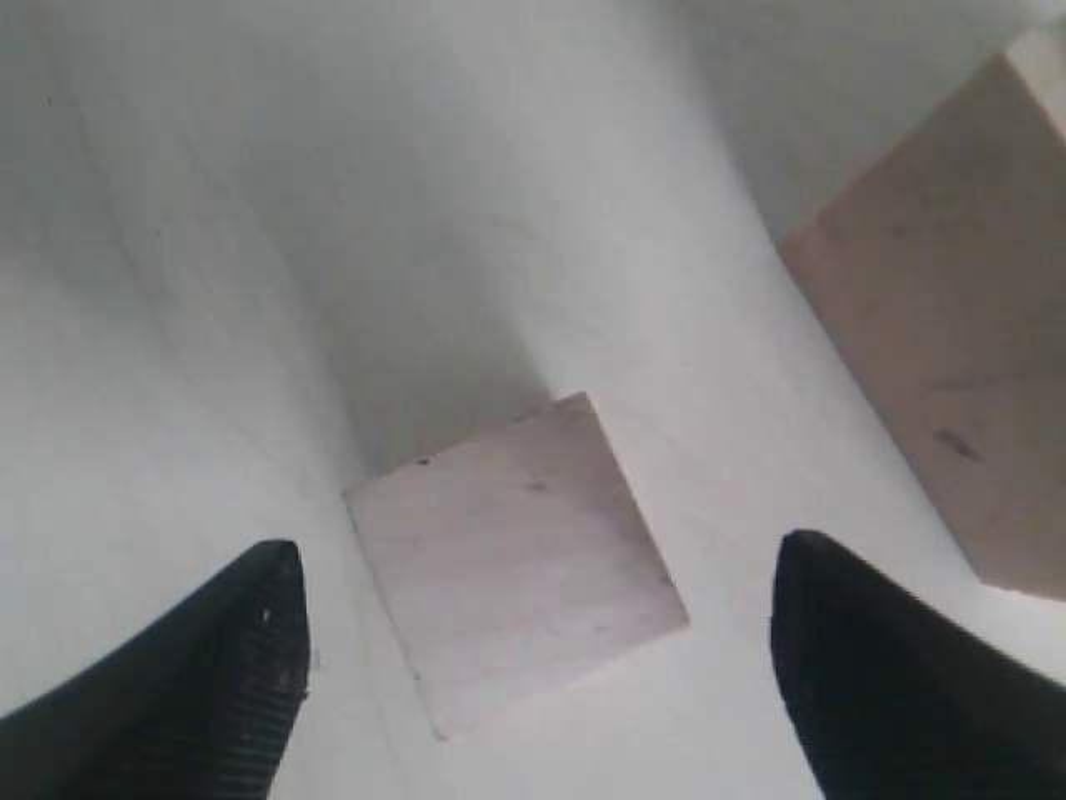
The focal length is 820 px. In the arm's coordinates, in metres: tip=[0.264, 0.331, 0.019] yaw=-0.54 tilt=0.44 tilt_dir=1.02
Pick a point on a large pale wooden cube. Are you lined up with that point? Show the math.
Large pale wooden cube: pixel (520, 574)
Where the gripper would land: (541, 595)
Gap right in the picture ≈ -0.003 m
Gap up in the picture ≈ 0.003 m
Picture right, in the arm's axes = (cos(yaw), sin(yaw)) = (cos(-0.54), sin(-0.54)) = (0.858, -0.514)
Picture up, in the arm's axes = (-sin(yaw), cos(yaw)) = (0.514, 0.858)
Move = gap right × picture right + gap up × picture up = -0.003 × (0.858, -0.514) + 0.003 × (0.514, 0.858) = (-0.001, 0.004) m
Goal = tip + move = (0.264, 0.331) + (-0.001, 0.004) = (0.263, 0.335) m
Length of the move = √((-0.001)² + 0.004²) = 0.004 m
Lined up (within 0.02 m)? 0.004 < 0.02, so yes
